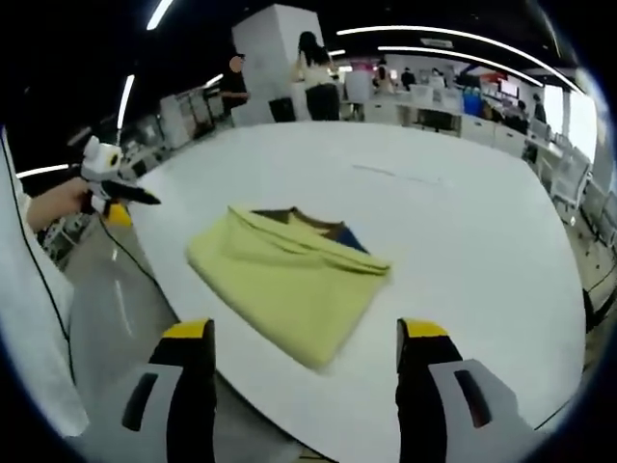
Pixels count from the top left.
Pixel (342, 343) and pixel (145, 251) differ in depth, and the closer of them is pixel (342, 343).
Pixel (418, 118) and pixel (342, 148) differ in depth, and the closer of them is pixel (342, 148).
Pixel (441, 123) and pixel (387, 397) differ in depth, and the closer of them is pixel (387, 397).
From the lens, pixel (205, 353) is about 7 centimetres away.
